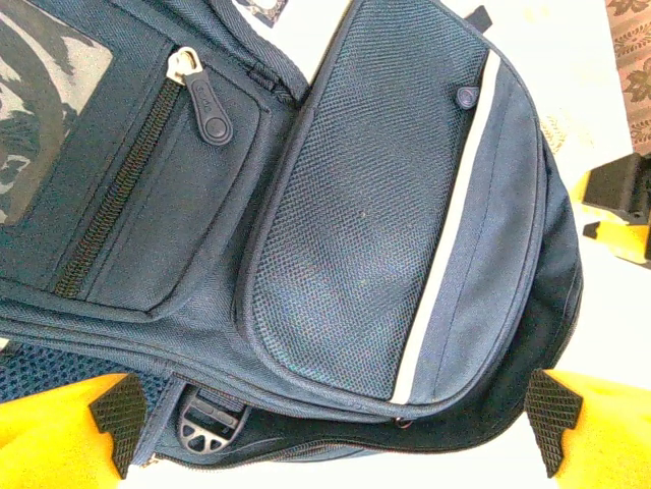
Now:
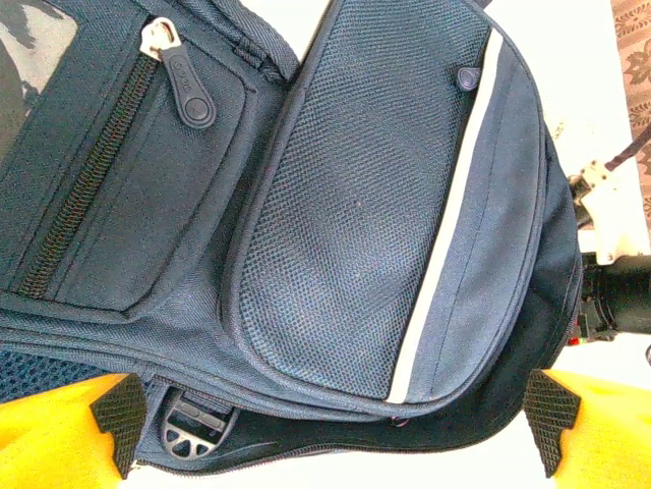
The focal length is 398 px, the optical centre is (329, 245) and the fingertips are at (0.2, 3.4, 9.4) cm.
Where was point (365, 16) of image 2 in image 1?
[370, 41]
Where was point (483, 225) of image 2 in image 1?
[483, 235]
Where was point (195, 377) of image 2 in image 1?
[210, 375]
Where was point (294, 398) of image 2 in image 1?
[302, 398]
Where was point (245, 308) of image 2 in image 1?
[258, 309]
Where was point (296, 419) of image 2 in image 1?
[304, 418]
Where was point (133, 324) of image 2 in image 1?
[155, 324]
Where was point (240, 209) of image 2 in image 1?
[254, 218]
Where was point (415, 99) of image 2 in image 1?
[417, 117]
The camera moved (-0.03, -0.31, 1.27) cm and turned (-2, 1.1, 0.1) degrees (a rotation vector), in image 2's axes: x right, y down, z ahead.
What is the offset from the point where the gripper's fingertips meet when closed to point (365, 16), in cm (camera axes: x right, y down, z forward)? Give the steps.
Match in image 1: (370, 41)
Lens distortion: small
Corrected for the turn = (370, 41) rotated by (2, -1.1, -0.1) degrees = (363, 23)
Parallax in y = 23 − 16 = 7 px, too small to triangulate
Depth ≈ 19.6 cm
Right of the camera = (x − centre x) × depth ÷ focal length = (365 − 329) × 19.6 ÷ 398 = 1.8 cm
Down from the camera = (y − centre y) × depth ÷ focal length = (16 − 245) × 19.6 ÷ 398 = -11.3 cm
Offset = (right, down, depth) − fingertips = (1.8, -11.3, 19.6) − (0.2, 3.4, 9.4) = (1.6, -14.7, 10.2) cm
If I closed now, would that point be between the fingertips? no
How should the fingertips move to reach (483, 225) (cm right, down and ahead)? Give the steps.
Match in image 1: (483, 235)
Lens distortion: small, but the point shifts too little to triangulate reliably
Depth ≈ 22.7 cm
Right of the camera = (x − centre x) × depth ÷ focal length = (483 − 329) × 22.7 ÷ 398 = 8.8 cm
Down from the camera = (y − centre y) × depth ÷ focal length = (225 − 245) × 22.7 ÷ 398 = -1.1 cm
Offset = (right, down, depth) − fingertips = (8.8, -1.1, 22.7) − (0.2, 3.4, 9.4) = (8.6, -4.5, 13.3) cm
If I closed now, would that point be between the fingertips? no
